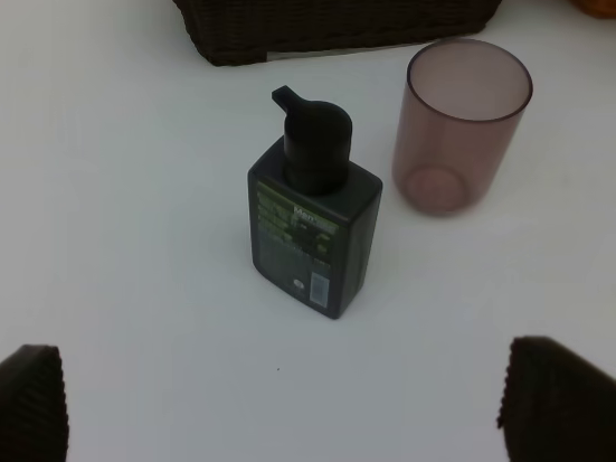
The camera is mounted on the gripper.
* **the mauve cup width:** 2.6 inches
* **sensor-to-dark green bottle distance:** 12.9 inches
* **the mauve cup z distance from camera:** 14.3 inches
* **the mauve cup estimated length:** 4.4 inches
